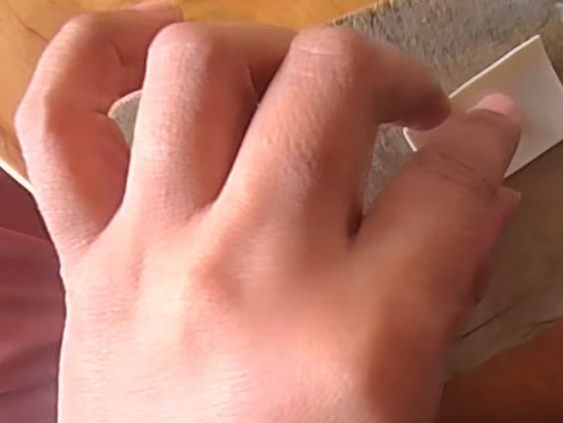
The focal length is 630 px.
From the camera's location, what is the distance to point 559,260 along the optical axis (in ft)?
0.54

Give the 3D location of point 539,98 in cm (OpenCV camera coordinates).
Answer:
(6.7, -2.9, 15.5)

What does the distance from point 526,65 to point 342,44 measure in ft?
0.23

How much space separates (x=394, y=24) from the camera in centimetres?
15.4

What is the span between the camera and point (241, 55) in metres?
0.11

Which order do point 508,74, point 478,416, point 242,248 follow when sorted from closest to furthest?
point 242,248, point 508,74, point 478,416

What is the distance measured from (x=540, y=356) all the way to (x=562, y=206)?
4.9 cm

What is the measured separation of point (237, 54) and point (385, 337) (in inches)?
2.17

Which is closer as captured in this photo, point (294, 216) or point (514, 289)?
point (294, 216)

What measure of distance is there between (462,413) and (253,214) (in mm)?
108

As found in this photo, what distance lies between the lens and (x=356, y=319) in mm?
94

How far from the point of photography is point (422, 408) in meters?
0.10

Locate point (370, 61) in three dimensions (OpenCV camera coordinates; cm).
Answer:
(1.6, -2.6, 10.7)

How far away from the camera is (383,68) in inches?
4.34

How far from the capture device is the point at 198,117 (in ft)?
0.35

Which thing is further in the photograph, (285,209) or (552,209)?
(552,209)

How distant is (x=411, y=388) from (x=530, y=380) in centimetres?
9.9

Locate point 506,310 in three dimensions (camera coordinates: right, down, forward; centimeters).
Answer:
(6.0, 2.7, 16.4)

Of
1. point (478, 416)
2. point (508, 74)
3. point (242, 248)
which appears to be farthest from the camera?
point (478, 416)

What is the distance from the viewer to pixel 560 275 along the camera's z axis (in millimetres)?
163

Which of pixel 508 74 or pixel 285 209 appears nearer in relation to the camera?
pixel 285 209

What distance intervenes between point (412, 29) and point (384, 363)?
9.3cm

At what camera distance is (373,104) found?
4.35 inches
